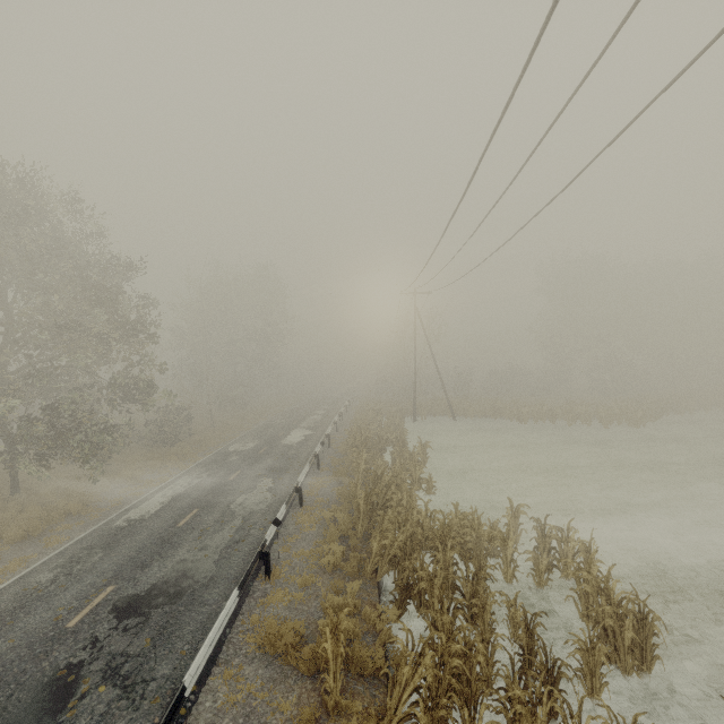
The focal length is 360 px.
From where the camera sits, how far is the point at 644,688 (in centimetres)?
711

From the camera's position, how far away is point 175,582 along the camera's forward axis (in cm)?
1021

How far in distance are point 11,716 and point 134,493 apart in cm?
1268

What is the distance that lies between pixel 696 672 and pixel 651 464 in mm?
15339

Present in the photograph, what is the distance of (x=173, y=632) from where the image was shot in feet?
27.3

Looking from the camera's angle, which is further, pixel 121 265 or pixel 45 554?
pixel 121 265

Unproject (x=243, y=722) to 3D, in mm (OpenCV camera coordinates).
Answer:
(-2087, 6361, 6391)

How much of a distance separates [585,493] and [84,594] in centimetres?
1910

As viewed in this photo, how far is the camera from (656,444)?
23.3 meters

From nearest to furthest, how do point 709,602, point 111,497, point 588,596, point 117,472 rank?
point 588,596 < point 709,602 < point 111,497 < point 117,472

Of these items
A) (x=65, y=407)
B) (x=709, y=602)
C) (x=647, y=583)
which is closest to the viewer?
(x=709, y=602)

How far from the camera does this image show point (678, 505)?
586 inches

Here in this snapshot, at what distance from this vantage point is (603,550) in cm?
1202

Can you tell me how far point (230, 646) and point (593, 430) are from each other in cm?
2835

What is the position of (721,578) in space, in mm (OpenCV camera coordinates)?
(10170, 6134, 10250)

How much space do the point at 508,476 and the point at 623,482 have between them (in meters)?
5.22

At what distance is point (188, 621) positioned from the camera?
867cm

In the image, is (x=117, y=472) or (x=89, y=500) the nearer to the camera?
(x=89, y=500)

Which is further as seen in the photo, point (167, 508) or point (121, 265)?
point (121, 265)

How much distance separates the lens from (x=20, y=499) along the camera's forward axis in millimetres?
17859
